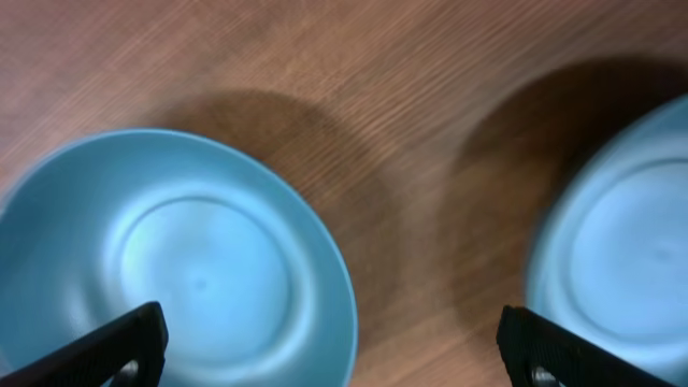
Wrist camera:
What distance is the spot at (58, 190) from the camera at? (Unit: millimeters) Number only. 189
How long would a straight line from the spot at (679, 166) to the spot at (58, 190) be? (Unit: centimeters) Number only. 35.0
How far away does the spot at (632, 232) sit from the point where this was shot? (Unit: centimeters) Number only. 20.9
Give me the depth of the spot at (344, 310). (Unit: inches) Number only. 8.2
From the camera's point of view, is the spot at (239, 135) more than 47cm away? no
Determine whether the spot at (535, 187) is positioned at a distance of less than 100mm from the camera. no
